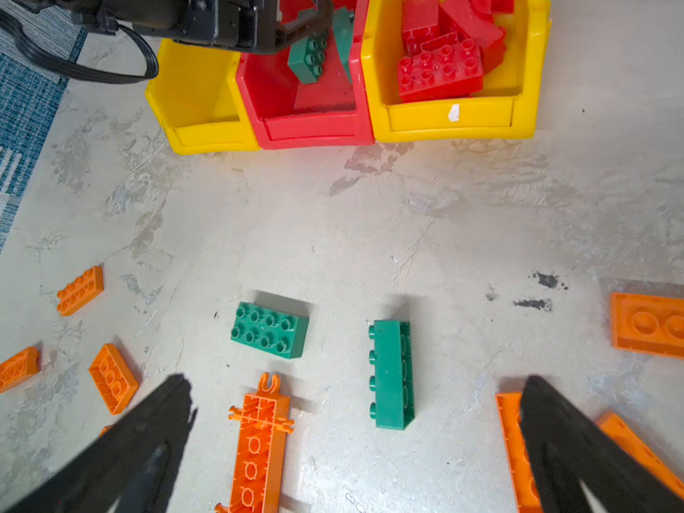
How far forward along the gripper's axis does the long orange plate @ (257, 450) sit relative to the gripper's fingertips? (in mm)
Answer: 91 mm.
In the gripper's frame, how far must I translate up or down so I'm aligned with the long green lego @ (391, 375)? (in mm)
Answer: Down 107 mm.
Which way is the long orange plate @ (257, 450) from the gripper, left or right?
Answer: Left.
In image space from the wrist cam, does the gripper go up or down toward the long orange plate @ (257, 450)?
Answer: Down.
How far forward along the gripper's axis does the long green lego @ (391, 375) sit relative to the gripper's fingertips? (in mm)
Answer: 94 mm.
